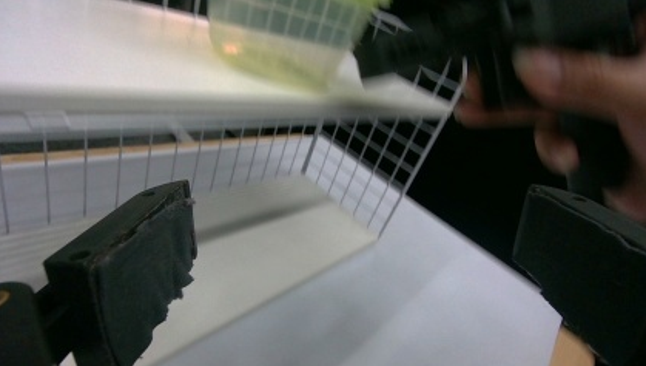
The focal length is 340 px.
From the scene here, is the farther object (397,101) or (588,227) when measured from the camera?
(397,101)

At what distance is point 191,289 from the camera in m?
0.28

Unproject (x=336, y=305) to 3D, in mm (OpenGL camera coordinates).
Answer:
(14, -122, -334)

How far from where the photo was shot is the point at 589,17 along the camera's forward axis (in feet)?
0.45

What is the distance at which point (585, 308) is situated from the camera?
0.07 metres

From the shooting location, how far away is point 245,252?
1.086 feet

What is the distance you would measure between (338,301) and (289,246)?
77mm

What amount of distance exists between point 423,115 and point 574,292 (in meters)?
0.23

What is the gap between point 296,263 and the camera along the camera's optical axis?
1.131ft

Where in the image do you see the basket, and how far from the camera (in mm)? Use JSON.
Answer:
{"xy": [289, 42], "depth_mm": 186}

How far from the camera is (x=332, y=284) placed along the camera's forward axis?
35.5cm

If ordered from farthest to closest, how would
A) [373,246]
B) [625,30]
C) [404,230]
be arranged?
[404,230] → [373,246] → [625,30]

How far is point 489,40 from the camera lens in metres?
0.16

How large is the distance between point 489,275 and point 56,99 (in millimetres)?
520

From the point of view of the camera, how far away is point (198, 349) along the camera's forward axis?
250 mm

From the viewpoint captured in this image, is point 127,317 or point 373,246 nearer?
point 127,317

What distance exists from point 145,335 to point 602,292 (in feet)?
0.31

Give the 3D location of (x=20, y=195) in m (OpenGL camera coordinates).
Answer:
(-0.265, -0.011, -0.292)
